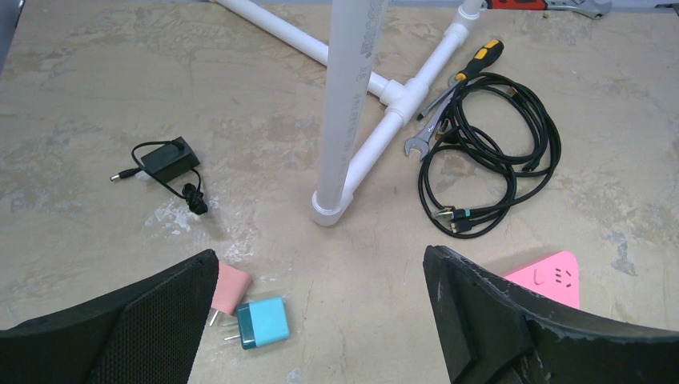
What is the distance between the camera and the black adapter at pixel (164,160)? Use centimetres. 36.5
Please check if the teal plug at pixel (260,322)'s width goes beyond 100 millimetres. No
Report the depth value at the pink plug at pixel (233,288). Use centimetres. 33.2
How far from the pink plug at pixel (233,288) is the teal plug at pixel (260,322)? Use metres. 0.042
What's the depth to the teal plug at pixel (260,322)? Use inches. 12.7
